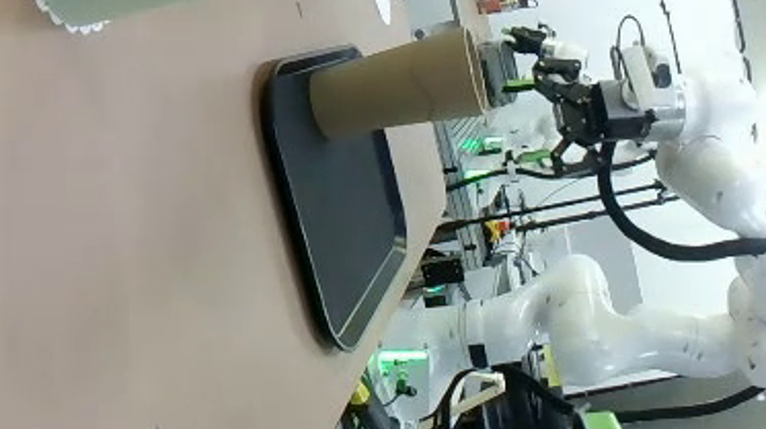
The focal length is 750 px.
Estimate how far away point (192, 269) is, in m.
0.440
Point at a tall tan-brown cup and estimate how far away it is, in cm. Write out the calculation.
Location: (419, 81)
Opposite edges: (310, 97), (480, 69)
Apparent size = √((480 - 310)² + (97 - 69)²) = 172 px
Physical size ≈ 15.9 cm
Distance from the camera = focal length × physical size / apparent size = 750 × 15.9 / 172 = 69.3 cm
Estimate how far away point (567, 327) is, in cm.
109.2
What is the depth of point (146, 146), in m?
0.417
